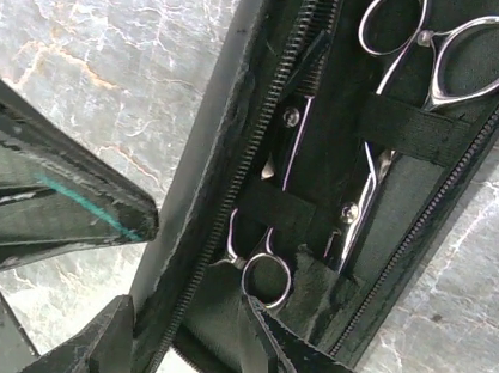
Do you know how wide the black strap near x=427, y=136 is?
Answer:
0.6 inches
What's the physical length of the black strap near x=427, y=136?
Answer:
1.5 inches
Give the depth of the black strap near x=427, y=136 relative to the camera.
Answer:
6.3 inches
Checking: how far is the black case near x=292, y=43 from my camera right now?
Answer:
4.8 inches
